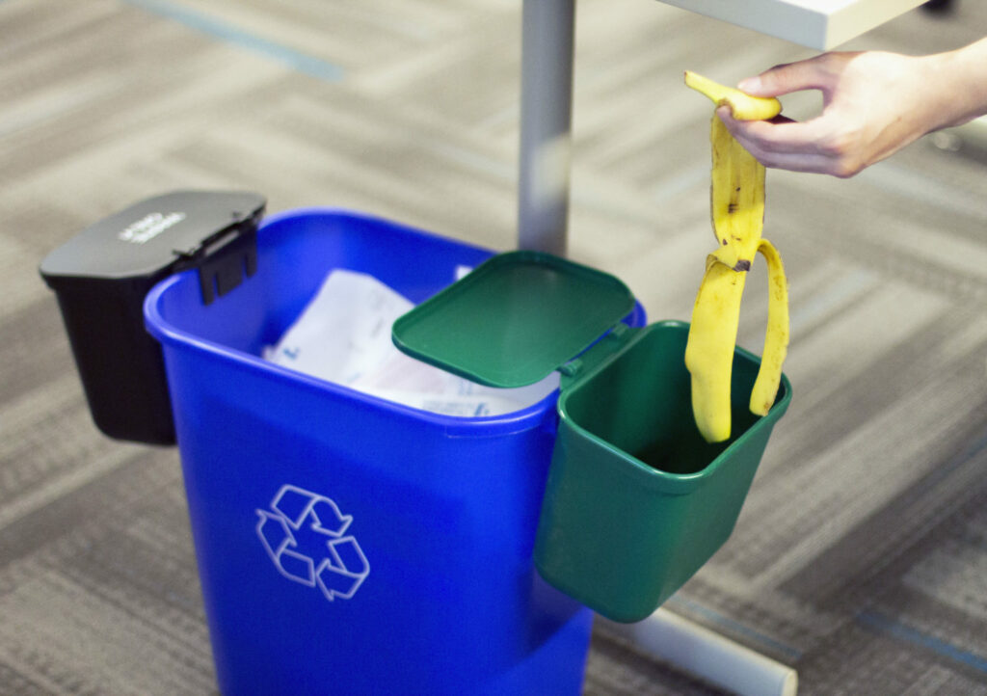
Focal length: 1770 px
In camera coordinates, the white paper in bin seen at 375,359 has a depth of 4.6 feet.
Straight-line distance, the black mini bin seen at 121,289 to the banana peel seen at 733,273: 1.6 feet.
The camera sees the green compost bin seen at 606,423 at a depth of 4.2 feet.
Measured from the camera, the black mini bin seen at 121,289 is 4.4 feet away.
Going straight from the white paper in bin seen at 375,359 to the green bin lid seen at 513,318 covers 0.5 feet.
The distance from the camera to the black bin lid seen at 151,236 is 4.5 feet.
Out of the spot at pixel 824,154 and the spot at pixel 137,239, closest to the camera is the spot at pixel 824,154.
